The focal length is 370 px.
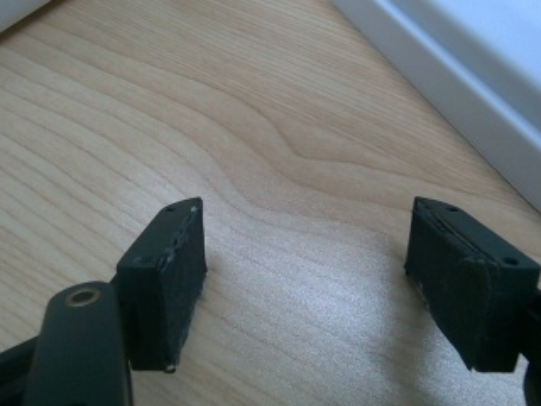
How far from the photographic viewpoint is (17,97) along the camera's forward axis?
0.489 feet

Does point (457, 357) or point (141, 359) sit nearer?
point (141, 359)

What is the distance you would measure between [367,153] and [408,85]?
4.0cm

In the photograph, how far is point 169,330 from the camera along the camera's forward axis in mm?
69

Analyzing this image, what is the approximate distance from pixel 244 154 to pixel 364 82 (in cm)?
6.0

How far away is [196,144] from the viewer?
13.4 centimetres

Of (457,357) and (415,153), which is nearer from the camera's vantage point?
(457,357)

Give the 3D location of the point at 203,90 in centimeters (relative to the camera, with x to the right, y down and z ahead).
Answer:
(-2.7, -4.5, 14.8)

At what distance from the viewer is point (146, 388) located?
95 millimetres

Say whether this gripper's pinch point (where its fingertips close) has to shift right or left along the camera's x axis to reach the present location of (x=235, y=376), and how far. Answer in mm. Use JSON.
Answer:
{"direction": "left", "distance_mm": 19}

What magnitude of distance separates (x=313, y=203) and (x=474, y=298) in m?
0.06

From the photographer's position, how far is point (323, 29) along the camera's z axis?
0.544ft

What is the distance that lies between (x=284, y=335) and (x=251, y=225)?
3.5cm

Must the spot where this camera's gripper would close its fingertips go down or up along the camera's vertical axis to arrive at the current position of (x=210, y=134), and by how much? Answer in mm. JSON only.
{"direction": "up", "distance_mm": 32}

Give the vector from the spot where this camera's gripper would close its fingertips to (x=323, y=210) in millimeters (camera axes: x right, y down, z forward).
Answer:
(7, -4, 7)

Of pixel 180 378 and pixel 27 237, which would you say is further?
pixel 27 237

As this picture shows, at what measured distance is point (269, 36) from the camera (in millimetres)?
164

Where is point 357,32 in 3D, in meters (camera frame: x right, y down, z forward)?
(0.039, -0.077, 0.164)

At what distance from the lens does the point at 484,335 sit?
0.215 ft

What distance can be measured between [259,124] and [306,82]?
0.03 metres

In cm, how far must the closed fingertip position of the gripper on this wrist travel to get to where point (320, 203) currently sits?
1.2

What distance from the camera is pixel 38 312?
106 mm

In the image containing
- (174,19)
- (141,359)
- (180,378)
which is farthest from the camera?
(174,19)

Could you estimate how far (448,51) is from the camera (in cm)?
12.8

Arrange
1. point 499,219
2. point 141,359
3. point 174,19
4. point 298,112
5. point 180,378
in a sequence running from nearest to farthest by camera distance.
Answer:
point 141,359 → point 180,378 → point 499,219 → point 298,112 → point 174,19

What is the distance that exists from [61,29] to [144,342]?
16.5cm

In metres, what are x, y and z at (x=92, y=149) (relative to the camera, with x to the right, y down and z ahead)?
(-0.065, -0.020, 0.135)
